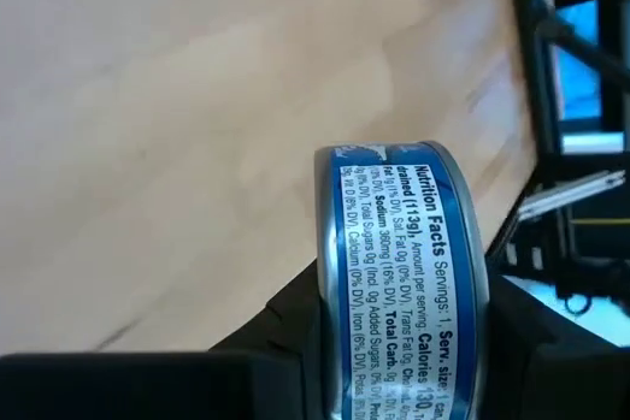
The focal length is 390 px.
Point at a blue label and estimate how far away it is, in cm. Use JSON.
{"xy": [404, 276], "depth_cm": 7.6}
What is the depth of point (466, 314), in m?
0.076
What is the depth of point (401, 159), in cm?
9.2
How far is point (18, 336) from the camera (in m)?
0.151
